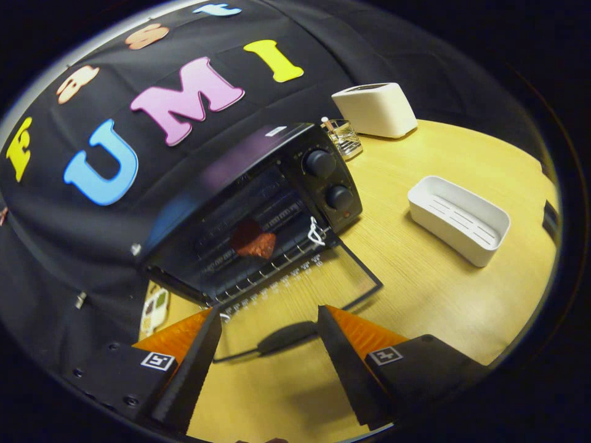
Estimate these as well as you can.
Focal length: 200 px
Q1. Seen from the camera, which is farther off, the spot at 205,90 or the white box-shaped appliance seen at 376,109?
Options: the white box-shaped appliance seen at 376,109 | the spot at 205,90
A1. the spot at 205,90

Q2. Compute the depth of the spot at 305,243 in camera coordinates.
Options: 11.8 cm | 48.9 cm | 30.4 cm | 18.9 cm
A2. 30.4 cm

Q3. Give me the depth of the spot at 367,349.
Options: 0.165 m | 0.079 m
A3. 0.079 m

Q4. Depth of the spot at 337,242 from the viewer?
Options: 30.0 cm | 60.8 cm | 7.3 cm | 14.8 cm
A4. 30.0 cm

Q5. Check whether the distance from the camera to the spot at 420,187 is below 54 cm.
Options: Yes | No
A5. Yes

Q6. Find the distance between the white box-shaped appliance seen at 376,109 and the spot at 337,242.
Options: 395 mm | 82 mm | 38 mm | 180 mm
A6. 395 mm

